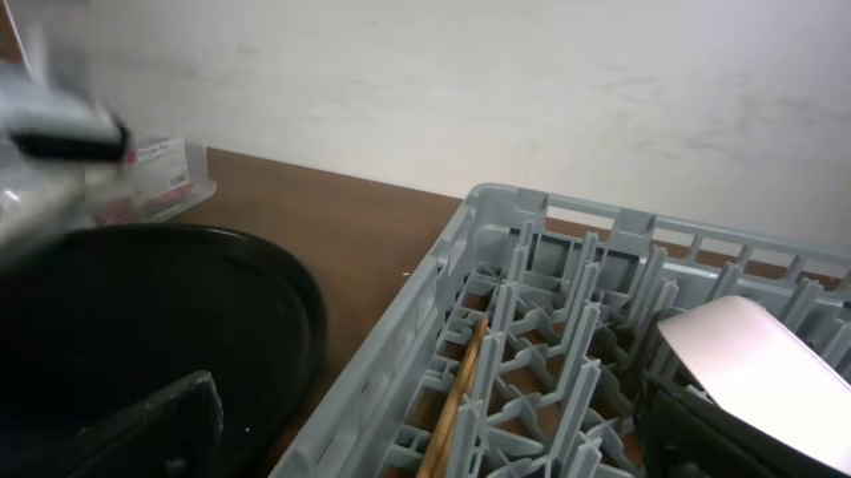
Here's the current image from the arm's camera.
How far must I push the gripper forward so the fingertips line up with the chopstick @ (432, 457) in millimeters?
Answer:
101 millimetres.
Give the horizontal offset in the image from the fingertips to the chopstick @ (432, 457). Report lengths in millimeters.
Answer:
6 millimetres to the right.
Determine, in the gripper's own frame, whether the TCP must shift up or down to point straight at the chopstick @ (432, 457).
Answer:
Down.
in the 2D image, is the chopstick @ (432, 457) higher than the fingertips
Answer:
No.
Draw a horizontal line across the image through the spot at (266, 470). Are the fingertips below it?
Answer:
No.
